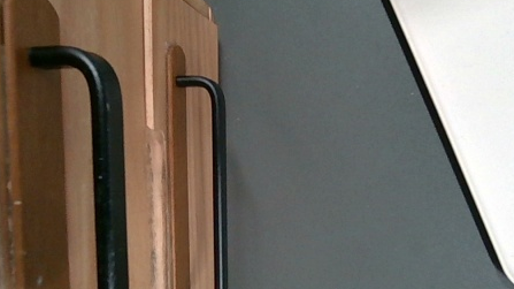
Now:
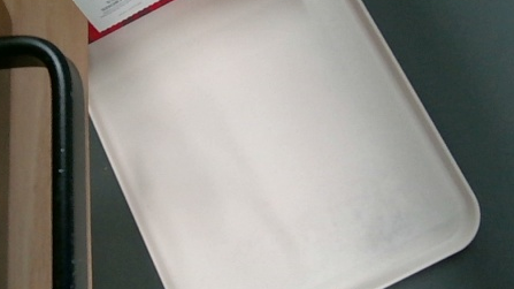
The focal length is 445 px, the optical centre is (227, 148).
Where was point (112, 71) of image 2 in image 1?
out of view
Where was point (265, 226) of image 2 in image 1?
out of view
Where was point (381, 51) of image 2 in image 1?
out of view
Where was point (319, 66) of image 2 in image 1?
out of view
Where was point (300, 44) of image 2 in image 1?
out of view
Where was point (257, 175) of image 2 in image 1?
out of view
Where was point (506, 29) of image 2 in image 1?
out of view
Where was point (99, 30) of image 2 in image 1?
out of view
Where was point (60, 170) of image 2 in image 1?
moved
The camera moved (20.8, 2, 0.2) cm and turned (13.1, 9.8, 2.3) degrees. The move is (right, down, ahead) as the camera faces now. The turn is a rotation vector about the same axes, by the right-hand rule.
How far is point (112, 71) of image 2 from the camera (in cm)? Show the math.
Same point in image 1: out of view, so can't triangulate
Estimated depth ≈ 42.2 cm
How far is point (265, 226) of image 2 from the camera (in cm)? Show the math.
Same point in image 1: out of view, so can't triangulate
Estimated depth ≈ 38.9 cm
